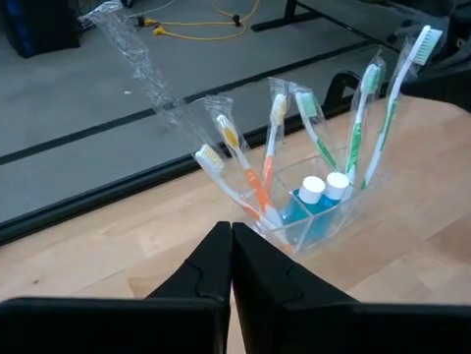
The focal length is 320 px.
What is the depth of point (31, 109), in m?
2.02
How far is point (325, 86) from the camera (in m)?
2.21
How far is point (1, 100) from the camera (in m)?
2.09
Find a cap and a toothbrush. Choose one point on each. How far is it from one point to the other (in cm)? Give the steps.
Cap: pixel (312, 188), depth ≈ 32.6 cm
Toothbrush: pixel (430, 34), depth ≈ 28.6 cm
Gap in the image plane ≈ 16.9 cm
Depth gap = 32.6 - 28.6 = 4.0 cm
Distance = √(gap in the image plane² + depth gap²) = √(16.9² + 4.0²) = 17.4 cm
